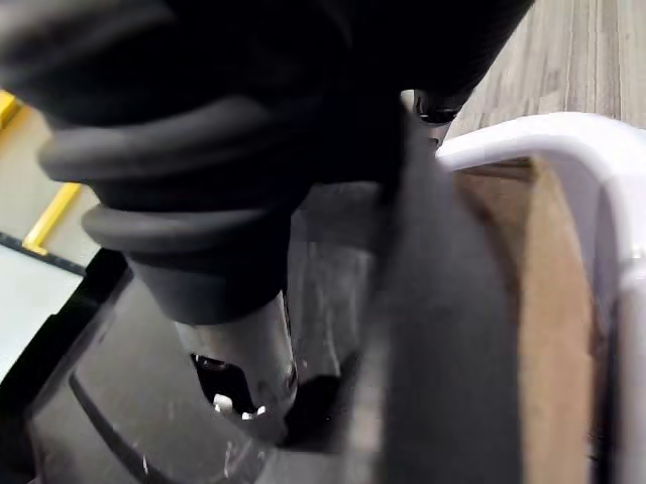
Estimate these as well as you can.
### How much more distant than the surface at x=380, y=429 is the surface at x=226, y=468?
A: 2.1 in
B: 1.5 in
A

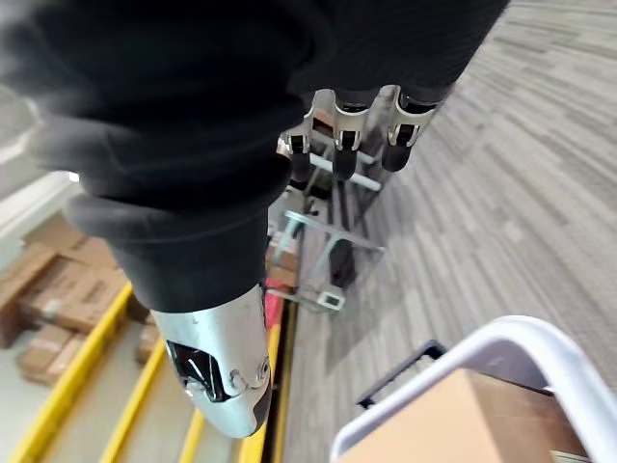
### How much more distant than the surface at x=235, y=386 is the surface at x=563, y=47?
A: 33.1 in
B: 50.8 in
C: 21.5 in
A

